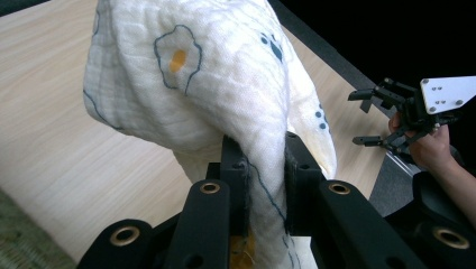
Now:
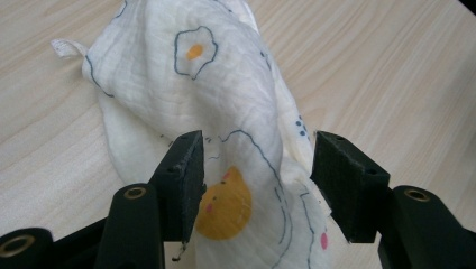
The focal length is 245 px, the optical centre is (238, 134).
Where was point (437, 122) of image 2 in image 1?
hidden
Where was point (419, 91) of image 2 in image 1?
hidden
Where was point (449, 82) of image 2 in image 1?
[324, 101]
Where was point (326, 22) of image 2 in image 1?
hidden
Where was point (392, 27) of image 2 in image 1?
hidden
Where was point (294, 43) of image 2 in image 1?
hidden
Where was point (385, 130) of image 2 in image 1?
hidden
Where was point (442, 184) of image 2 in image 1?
hidden
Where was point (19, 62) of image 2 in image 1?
hidden
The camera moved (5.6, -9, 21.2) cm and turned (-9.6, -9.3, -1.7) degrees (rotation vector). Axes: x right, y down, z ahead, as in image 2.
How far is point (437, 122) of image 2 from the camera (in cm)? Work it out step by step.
Same point in image 1: hidden, so can't triangulate
Estimated depth ≈ 21.1 cm
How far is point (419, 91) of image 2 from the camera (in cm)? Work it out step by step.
Same point in image 1: hidden, so can't triangulate
Estimated depth ≈ 21.6 cm
